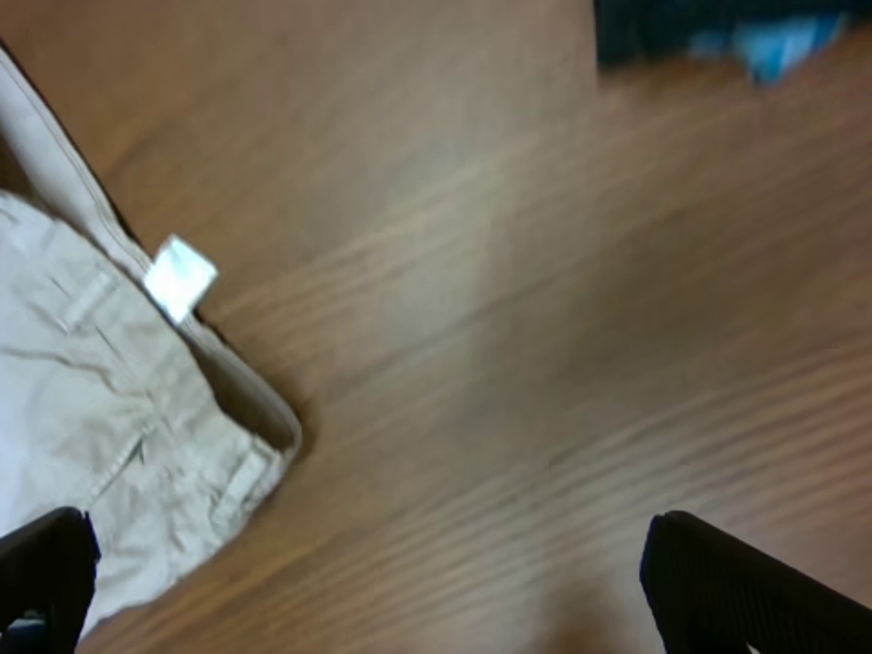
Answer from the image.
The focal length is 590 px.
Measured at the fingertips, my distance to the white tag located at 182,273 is 12.2 inches.
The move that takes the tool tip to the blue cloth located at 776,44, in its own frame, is 6.8 inches right, 3.0 inches up and 8.1 inches forward.
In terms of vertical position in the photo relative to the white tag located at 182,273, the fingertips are further down.
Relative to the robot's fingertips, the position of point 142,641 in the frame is lower.
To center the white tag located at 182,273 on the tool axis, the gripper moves 4.7 inches left and 2.1 inches down.
